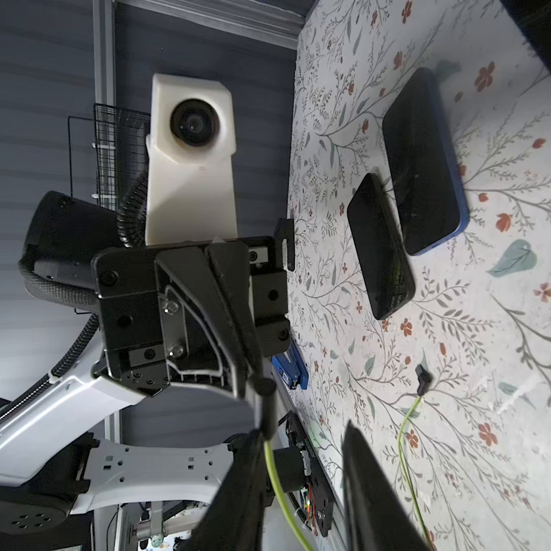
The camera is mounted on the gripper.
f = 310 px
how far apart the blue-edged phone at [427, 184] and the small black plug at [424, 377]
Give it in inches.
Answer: 6.1 in
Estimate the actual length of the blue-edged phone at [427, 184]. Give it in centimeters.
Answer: 14.7 cm
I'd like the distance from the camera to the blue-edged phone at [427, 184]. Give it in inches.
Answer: 10.4 in
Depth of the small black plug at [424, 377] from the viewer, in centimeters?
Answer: 26.8 cm
